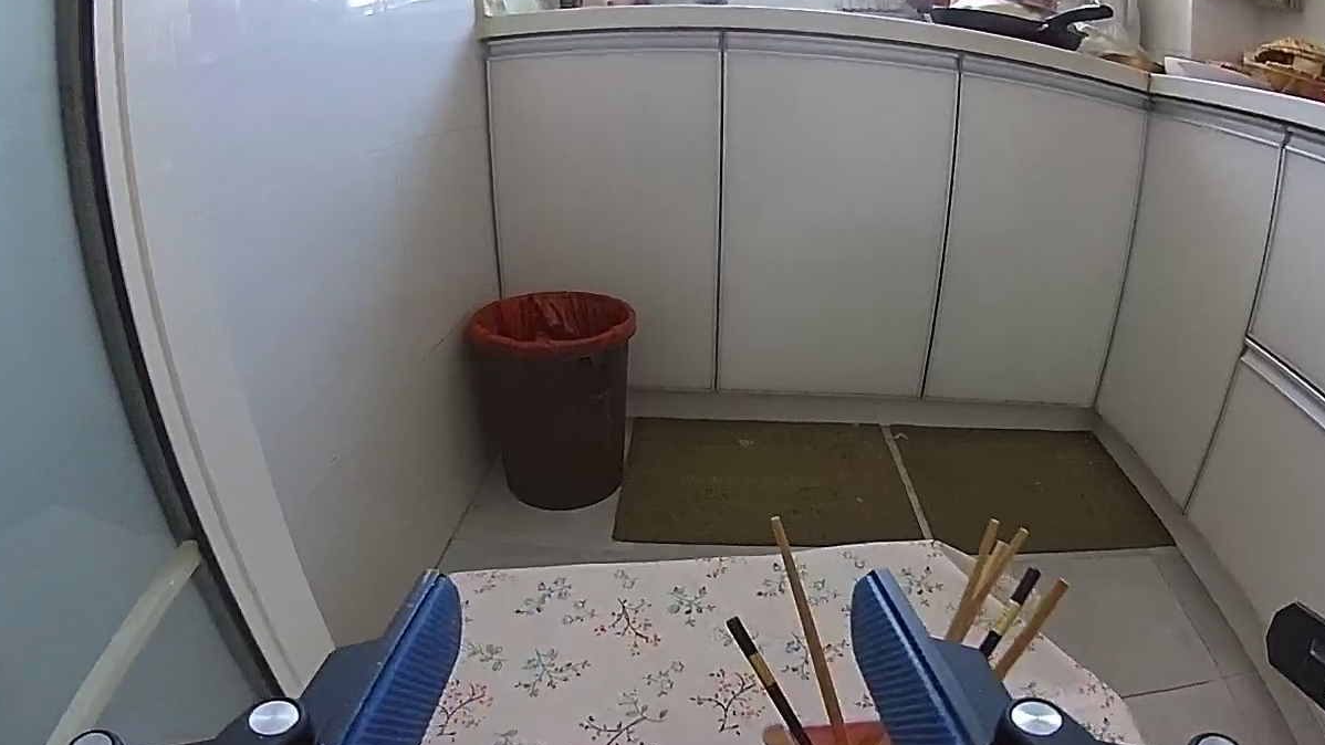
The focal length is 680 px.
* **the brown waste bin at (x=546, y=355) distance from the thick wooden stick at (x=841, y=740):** 72.1 centimetres
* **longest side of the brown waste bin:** 37.0 centimetres
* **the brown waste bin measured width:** 23.6 centimetres
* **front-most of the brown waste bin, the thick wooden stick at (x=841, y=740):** the thick wooden stick
